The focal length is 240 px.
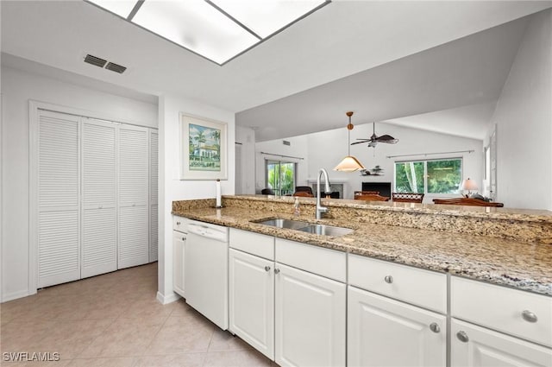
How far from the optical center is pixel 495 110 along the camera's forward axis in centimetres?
350

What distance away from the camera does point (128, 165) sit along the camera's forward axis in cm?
318

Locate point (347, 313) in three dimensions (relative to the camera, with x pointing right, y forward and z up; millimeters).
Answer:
(339, 1121, -617)

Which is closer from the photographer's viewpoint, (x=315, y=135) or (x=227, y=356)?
(x=227, y=356)

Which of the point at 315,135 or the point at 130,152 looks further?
the point at 315,135

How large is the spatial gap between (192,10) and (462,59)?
2.45m

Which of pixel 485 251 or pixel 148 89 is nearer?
pixel 485 251

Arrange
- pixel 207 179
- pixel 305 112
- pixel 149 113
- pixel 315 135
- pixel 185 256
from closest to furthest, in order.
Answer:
1. pixel 185 256
2. pixel 207 179
3. pixel 149 113
4. pixel 305 112
5. pixel 315 135

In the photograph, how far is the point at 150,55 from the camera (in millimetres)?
1731

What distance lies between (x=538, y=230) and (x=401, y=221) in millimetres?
605

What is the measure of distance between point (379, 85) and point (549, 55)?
5.69ft

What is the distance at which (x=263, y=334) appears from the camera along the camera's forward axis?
1.49 m

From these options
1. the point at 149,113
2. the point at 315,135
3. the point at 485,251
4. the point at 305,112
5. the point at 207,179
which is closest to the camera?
the point at 485,251

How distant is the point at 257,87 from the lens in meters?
2.29

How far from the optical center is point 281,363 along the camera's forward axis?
1.40 metres

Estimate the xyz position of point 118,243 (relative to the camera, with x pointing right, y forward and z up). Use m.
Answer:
(-2.08, 3.11, -0.80)

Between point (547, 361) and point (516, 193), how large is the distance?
1.78 meters

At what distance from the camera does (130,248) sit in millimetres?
3207

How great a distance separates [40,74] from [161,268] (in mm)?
2439

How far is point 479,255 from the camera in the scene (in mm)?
948

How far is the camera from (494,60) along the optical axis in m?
2.26

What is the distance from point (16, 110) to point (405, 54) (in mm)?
3636

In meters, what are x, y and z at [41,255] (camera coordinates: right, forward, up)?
(-2.54, 2.55, -0.78)
